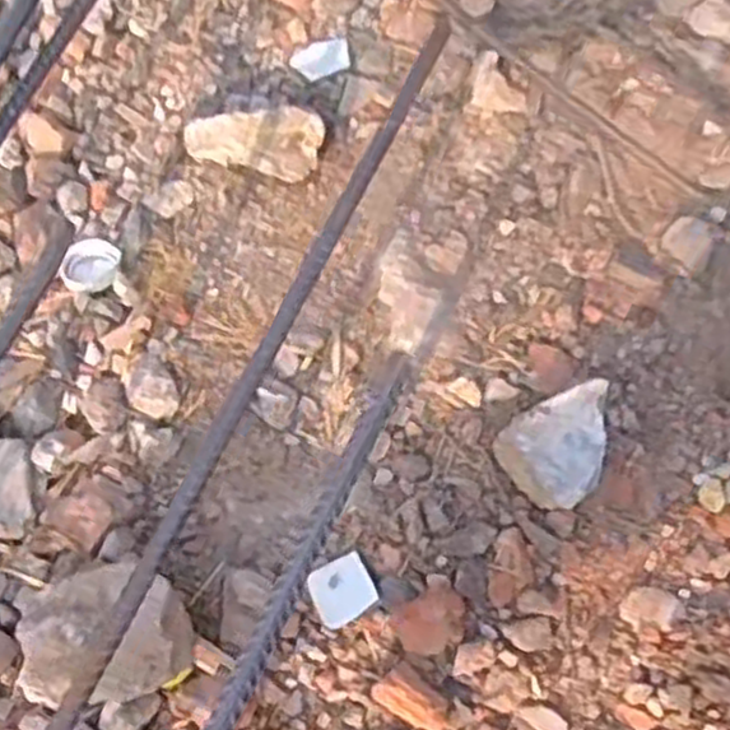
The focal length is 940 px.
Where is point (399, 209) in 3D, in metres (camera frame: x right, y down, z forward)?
(0.021, -0.103, 0.661)

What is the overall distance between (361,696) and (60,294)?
0.324 m

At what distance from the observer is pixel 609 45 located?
2.374ft

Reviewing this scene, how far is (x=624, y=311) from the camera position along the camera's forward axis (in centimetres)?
64.0

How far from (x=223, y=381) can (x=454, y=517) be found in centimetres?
17.0

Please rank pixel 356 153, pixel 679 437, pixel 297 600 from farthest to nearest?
pixel 356 153 → pixel 679 437 → pixel 297 600

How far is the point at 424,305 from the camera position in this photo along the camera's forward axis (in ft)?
2.037

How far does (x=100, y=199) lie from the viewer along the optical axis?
654mm

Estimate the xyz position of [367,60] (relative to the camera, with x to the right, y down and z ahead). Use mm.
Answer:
(-1, -215, 713)

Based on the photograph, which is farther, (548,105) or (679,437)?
(548,105)

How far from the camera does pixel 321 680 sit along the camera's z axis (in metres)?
0.521

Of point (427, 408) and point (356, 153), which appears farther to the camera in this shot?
point (356, 153)

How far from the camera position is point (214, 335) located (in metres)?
0.613

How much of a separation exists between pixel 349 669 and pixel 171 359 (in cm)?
22.8

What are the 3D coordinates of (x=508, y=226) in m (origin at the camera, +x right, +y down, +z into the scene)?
(0.094, -0.090, 0.659)

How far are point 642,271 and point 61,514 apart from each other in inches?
15.95

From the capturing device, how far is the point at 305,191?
663 millimetres

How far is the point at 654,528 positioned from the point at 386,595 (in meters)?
0.166

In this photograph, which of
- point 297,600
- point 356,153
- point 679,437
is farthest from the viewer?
point 356,153

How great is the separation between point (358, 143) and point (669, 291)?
0.764 ft

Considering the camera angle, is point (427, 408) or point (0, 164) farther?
point (0, 164)

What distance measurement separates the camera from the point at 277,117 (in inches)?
25.26

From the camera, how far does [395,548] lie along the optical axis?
546 mm
